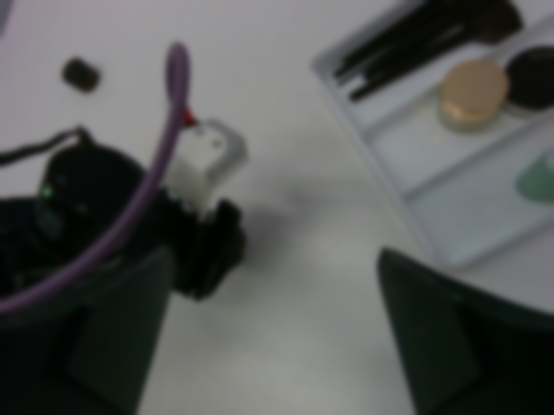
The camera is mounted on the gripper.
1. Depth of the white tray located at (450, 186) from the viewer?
342 millimetres
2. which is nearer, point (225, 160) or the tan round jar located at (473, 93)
point (225, 160)
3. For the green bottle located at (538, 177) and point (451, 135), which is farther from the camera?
point (451, 135)
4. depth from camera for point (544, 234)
311 millimetres
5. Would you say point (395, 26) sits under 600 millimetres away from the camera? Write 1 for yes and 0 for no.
1
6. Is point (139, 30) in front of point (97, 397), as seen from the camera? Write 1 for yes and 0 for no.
0
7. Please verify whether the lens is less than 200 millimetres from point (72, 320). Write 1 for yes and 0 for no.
1
